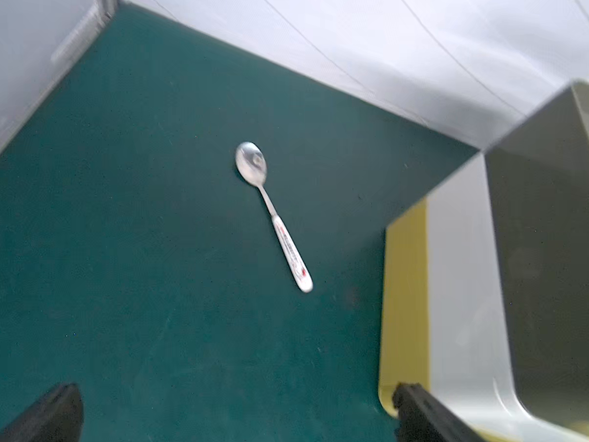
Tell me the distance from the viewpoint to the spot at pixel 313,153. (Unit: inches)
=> 17.4in
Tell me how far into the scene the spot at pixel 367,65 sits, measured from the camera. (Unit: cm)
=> 50.2cm
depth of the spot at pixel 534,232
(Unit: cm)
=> 23.4cm
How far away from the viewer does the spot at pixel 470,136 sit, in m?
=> 0.564m
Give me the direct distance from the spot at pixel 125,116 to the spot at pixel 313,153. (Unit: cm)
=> 24.2cm
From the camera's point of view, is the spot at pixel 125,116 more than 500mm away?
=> No
